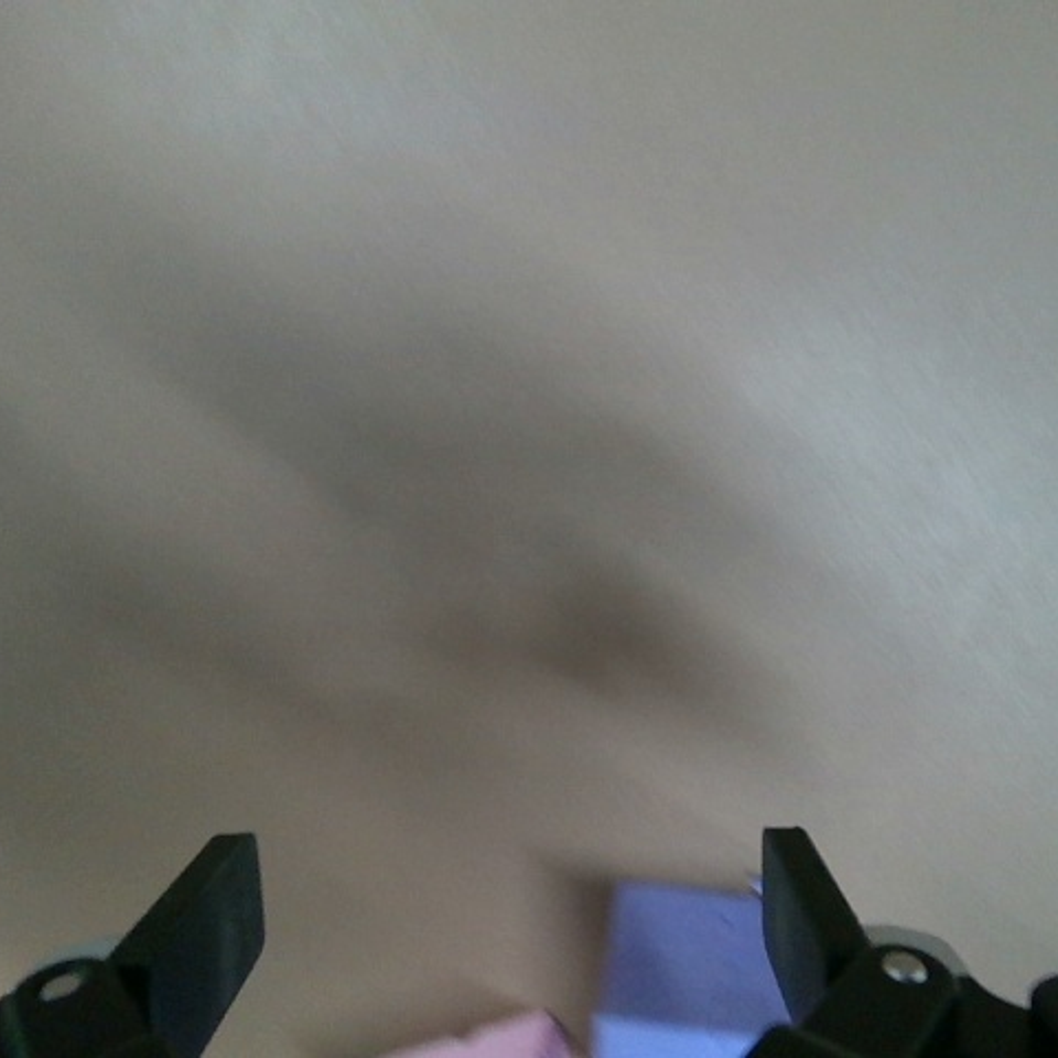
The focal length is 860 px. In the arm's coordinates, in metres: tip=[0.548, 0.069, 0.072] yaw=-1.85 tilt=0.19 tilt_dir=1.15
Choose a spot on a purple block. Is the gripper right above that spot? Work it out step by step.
Purple block: at (684, 962)
Going straight down, the gripper lands at: (579, 722)
Offset right in the image ≈ 0.031 m
Offset up in the image ≈ -0.048 m
Image right, in the arm's axes = (cos(yaw), sin(yaw)) = (cos(-1.85), sin(-1.85)) = (-0.276, -0.961)
Image up, in the arm's axes = (-sin(yaw), cos(yaw)) = (0.961, -0.276)
Move = offset right × image right + offset up × image up = 0.031 × (-0.276, -0.961) + (-0.048) × (0.961, -0.276) = (-0.055, -0.017) m
Goal = tip + move = (0.548, 0.069) + (-0.055, -0.017) = (0.493, 0.052) m
Distance to move = √((-0.055)² + (-0.017)²) = 0.058 m
Lined up (within 0.02 m)? 0.058 ≥ 0.02, so no
